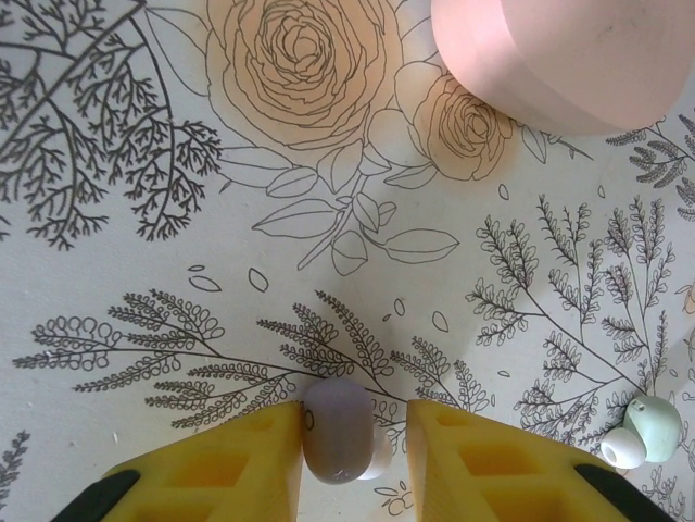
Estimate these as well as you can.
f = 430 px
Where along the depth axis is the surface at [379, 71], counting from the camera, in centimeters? 8.9 cm.
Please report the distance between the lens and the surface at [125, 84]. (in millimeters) 71 mm.
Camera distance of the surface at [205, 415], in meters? 0.087 m.
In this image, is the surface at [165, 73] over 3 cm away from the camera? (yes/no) Yes.
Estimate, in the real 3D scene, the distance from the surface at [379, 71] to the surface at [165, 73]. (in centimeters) 4.2 cm.
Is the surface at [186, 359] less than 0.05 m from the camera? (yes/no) No.
